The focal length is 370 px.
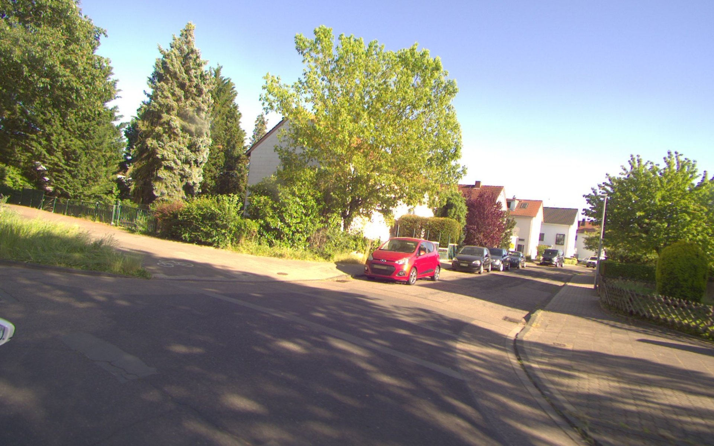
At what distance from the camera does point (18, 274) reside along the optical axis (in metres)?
6.68

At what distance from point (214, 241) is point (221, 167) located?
2694 cm

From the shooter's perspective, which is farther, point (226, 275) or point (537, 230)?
point (537, 230)

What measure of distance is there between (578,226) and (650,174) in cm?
6699

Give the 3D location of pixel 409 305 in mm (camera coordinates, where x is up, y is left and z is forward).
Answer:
(-1577, -1157, 8313)

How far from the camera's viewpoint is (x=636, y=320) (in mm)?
9000

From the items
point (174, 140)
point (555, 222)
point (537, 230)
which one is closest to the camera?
point (174, 140)

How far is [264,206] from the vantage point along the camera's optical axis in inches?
578

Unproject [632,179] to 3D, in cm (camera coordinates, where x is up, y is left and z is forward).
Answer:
(292, -1560, 2095)

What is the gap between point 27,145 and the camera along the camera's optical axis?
21.6 m

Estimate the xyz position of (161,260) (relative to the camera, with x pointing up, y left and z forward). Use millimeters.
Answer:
(-719, 5340, 9964)

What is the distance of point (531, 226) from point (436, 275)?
4753 centimetres

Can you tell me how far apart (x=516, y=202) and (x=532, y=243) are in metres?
6.64

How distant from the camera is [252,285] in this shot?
8716mm

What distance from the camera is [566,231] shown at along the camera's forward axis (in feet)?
218

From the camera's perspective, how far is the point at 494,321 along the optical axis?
26.7ft

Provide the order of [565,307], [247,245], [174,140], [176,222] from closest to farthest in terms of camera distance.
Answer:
[565,307] < [247,245] < [176,222] < [174,140]

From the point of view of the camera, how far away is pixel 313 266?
41.7 feet

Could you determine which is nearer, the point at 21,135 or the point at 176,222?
the point at 176,222

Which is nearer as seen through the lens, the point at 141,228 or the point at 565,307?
the point at 565,307

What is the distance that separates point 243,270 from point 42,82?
429 inches

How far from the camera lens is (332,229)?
1643cm

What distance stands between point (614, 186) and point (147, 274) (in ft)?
89.7
